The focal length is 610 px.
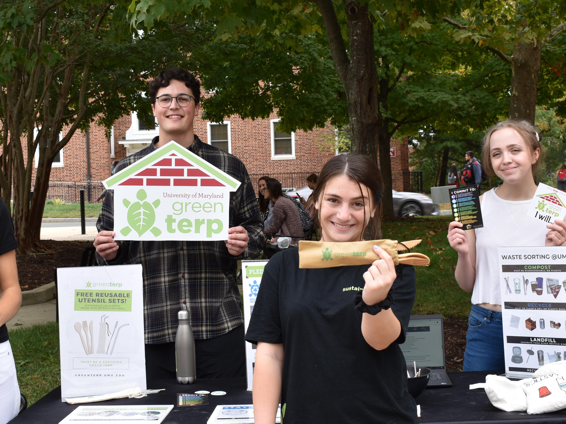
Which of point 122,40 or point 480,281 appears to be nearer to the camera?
point 480,281

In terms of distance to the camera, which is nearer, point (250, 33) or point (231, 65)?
point (250, 33)

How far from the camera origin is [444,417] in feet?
8.11

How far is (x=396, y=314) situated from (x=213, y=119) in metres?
12.5

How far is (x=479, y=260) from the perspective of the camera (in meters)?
2.93

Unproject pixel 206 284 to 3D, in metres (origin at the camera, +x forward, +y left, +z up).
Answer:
(2.79, 0.36, -0.34)

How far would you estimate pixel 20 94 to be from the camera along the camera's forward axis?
10039 millimetres

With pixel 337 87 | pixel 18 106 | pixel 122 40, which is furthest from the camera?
pixel 337 87

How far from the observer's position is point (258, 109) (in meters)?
13.6

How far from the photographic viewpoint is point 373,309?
5.35 feet

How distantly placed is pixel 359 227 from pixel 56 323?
5.71 m

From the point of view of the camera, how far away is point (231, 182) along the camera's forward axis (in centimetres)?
280

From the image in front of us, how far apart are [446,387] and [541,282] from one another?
63 centimetres

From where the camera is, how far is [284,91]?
1302 cm

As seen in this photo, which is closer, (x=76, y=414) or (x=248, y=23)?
(x=76, y=414)

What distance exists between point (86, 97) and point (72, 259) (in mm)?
3087

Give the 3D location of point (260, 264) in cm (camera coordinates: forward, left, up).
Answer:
(280, 10, -24)

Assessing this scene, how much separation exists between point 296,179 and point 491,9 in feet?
54.1

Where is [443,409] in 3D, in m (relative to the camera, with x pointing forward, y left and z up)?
(2.57, -0.66, -0.81)

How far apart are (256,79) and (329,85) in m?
2.30

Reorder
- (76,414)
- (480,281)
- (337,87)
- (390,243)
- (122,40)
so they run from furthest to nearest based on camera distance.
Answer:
1. (337,87)
2. (122,40)
3. (480,281)
4. (76,414)
5. (390,243)

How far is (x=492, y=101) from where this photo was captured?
47.2 feet

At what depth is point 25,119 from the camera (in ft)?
33.9
